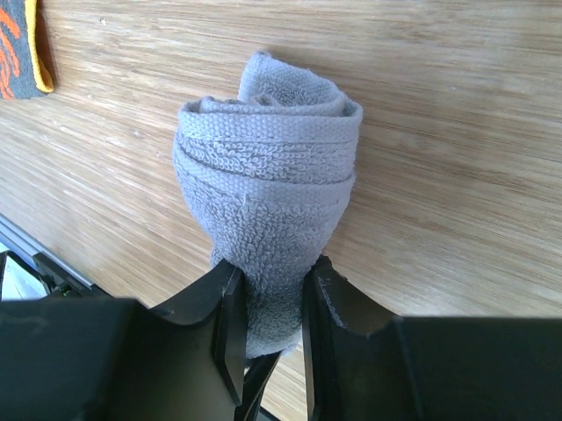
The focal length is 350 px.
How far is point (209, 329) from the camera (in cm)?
6.1
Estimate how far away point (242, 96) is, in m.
0.138
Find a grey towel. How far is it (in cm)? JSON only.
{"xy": [264, 160], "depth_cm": 9.5}
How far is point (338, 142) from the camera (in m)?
0.097
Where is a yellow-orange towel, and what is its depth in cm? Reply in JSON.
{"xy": [24, 74], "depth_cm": 24.2}
